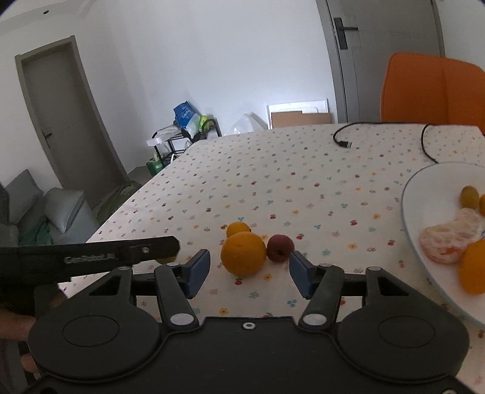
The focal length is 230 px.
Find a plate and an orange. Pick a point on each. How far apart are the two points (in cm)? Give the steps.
Plate: pixel (432, 192), depth ≈ 17.6 cm
Orange: pixel (243, 253), depth ≈ 17.6 cm
Gap across the image ≈ 19.8 cm
Depth gap = 17.6 - 17.6 = 0.0 cm
Total distance = √(gap across the image² + depth gap²) = √(19.8² + 0.0²) = 19.8 cm
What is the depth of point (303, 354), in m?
0.043
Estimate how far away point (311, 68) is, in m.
1.342
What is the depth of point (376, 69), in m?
1.149
